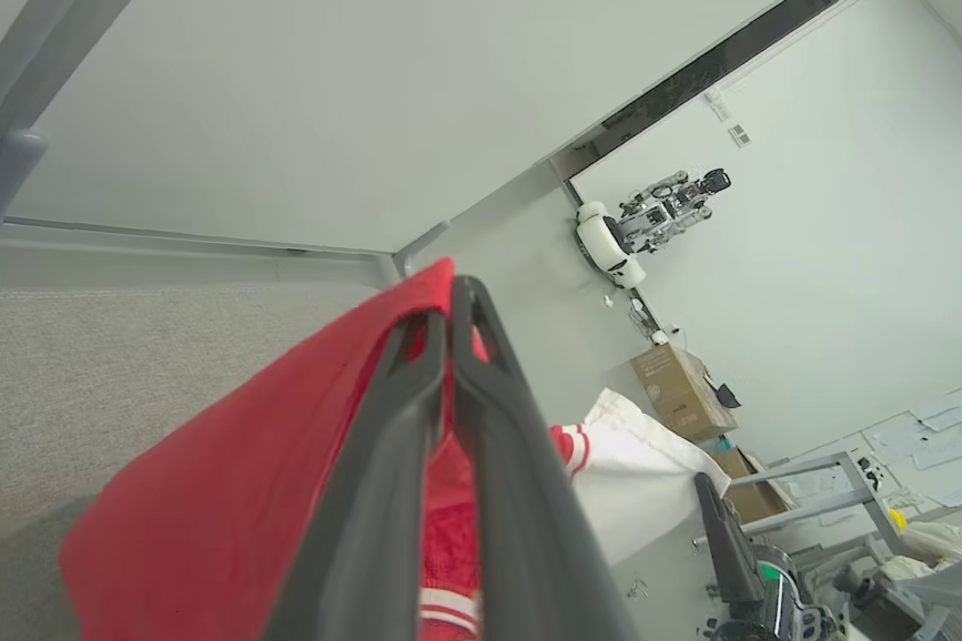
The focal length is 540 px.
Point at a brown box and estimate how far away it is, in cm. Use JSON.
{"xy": [674, 373], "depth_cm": 309.3}
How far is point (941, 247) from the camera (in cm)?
306.4
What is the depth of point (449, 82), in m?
0.823
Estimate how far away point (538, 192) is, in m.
3.762
